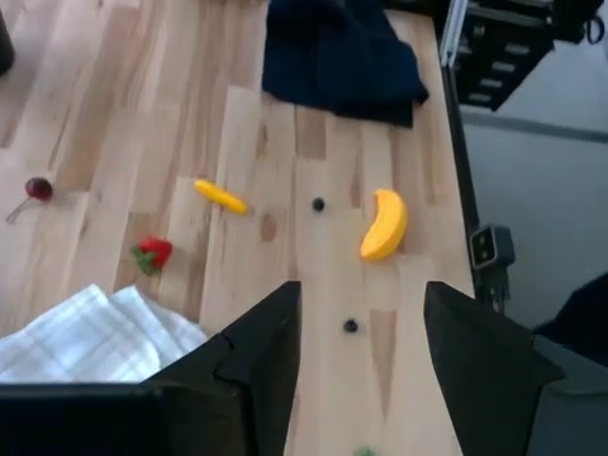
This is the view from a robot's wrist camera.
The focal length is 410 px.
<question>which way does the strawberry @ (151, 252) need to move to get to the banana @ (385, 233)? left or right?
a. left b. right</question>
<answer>b.</answer>
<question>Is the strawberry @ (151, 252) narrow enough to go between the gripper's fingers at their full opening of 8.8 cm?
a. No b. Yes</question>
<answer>b.</answer>
